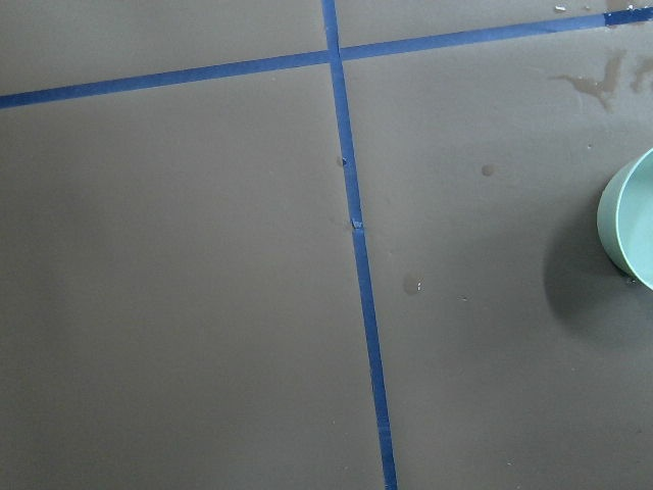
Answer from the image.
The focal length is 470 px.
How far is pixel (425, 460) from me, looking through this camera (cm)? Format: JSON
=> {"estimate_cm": 38.1}
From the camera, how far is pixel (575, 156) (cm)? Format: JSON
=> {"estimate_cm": 36.9}
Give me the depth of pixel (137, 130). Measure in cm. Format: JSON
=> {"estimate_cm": 37.0}
